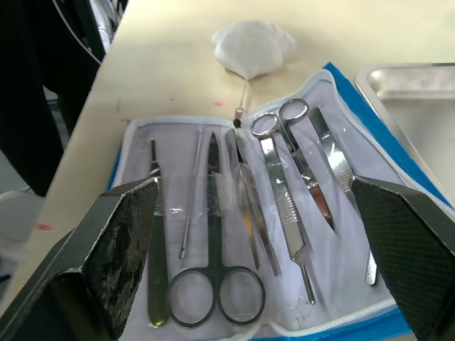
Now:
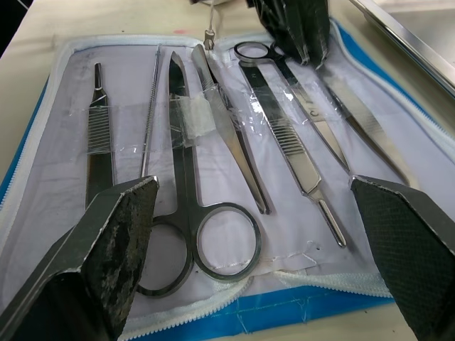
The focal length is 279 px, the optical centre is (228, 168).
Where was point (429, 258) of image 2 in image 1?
on the gripper
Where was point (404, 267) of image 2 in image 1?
on the gripper
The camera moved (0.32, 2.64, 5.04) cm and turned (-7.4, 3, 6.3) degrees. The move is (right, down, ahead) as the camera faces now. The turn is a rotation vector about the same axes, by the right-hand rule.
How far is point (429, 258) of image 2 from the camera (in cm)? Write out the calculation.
In image 1: it moves with the camera, so can't triangulate
Estimated depth ≈ 6.0 cm
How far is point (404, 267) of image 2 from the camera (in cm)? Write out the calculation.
In image 1: it moves with the camera, so can't triangulate
Estimated depth ≈ 6.9 cm
